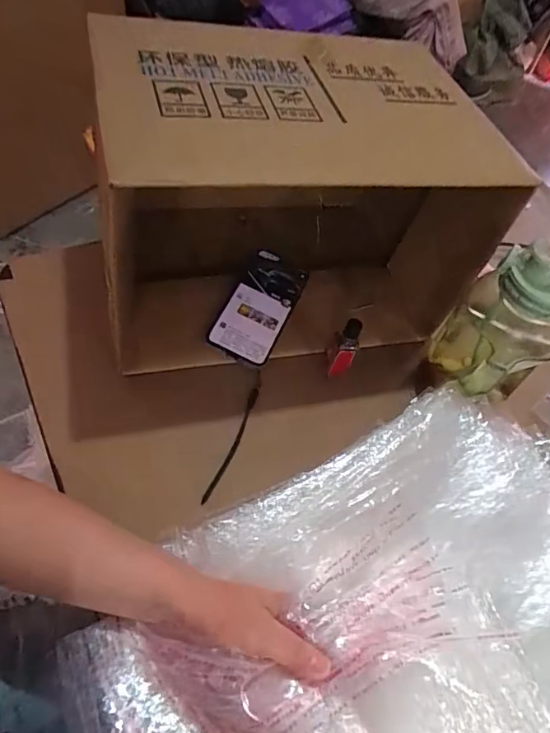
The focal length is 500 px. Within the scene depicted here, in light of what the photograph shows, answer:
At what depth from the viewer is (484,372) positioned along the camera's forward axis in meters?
0.53

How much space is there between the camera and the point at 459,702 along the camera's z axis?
0.34 m

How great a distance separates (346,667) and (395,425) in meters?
0.23

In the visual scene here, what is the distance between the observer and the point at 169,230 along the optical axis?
701 millimetres

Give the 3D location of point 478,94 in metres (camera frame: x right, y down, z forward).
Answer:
(1.016, -1.357, 2.470)

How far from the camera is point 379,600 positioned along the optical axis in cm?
35.9

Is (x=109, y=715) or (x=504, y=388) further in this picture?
(x=504, y=388)

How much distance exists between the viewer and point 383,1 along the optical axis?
82.68 inches

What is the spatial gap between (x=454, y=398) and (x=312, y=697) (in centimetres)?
31.4

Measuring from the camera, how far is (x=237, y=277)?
620 mm

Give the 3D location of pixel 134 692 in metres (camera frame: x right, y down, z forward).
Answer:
(-0.107, 0.247, 0.376)

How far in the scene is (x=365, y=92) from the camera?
19.98 inches

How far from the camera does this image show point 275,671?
0.35 meters

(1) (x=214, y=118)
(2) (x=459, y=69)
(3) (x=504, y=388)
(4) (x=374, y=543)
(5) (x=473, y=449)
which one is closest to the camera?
(4) (x=374, y=543)

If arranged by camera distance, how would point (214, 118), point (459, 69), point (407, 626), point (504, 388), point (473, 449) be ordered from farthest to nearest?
point (459, 69) > point (504, 388) > point (473, 449) > point (214, 118) > point (407, 626)

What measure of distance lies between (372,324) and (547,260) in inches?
9.45

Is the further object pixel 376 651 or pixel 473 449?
pixel 473 449

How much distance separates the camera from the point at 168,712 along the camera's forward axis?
371mm

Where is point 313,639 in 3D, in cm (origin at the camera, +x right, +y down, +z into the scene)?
(2.8, 20.1, 36.4)

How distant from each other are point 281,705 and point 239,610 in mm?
67

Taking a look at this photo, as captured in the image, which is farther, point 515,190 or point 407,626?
point 515,190

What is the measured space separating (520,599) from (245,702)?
0.842 feet

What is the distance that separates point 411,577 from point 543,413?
361 mm
